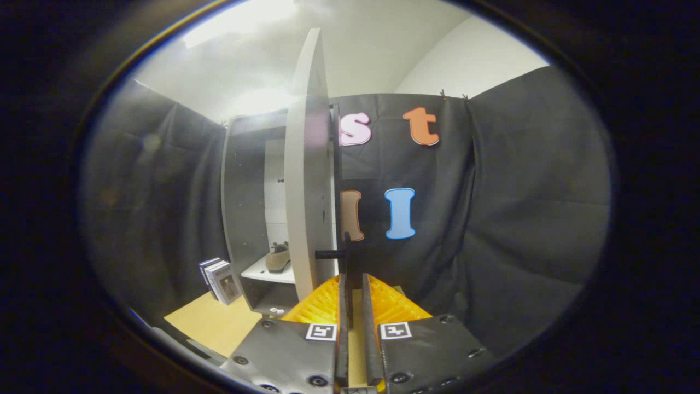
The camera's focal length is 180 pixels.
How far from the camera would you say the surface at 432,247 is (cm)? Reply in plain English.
It's about 87.9 centimeters away.
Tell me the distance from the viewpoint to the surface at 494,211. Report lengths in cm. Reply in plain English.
Maybe 60.7 centimeters.
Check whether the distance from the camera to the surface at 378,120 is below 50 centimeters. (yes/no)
No
